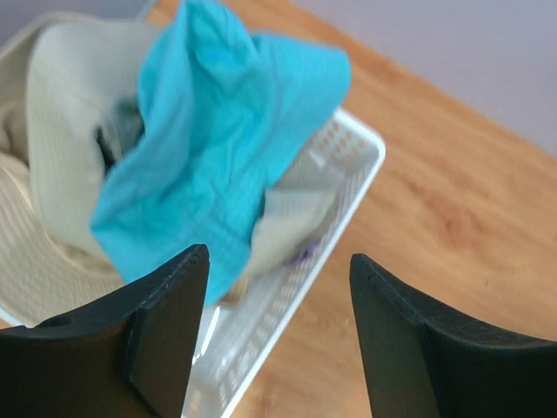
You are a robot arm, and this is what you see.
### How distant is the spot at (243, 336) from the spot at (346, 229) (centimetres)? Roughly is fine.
16

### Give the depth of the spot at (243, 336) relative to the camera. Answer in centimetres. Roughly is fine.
37

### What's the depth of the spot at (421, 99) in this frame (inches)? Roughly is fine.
18

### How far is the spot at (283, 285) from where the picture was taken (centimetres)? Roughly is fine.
36

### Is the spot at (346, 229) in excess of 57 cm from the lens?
No

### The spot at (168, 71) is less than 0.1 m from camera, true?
No

